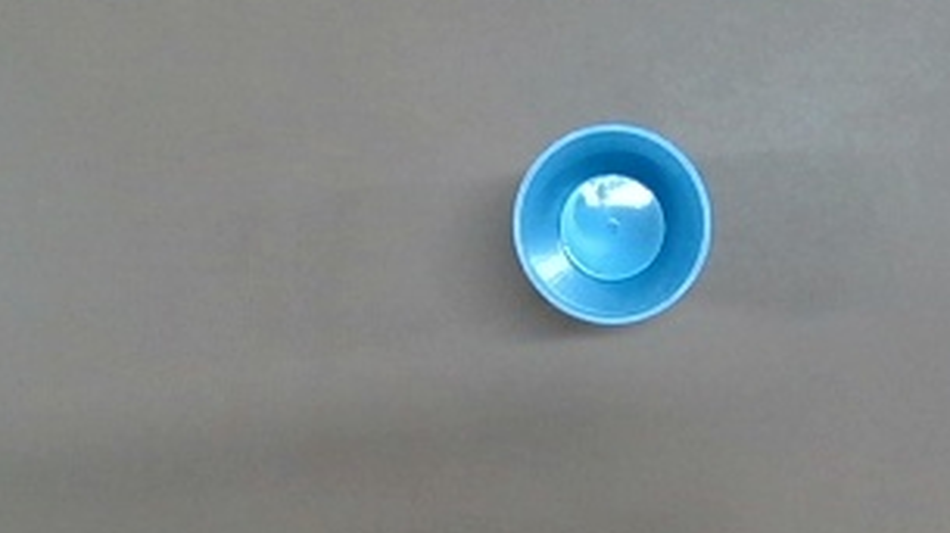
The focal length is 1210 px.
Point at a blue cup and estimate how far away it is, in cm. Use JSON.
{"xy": [615, 216], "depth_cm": 57.9}
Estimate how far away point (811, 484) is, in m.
0.63
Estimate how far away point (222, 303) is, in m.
0.62
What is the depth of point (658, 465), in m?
0.63
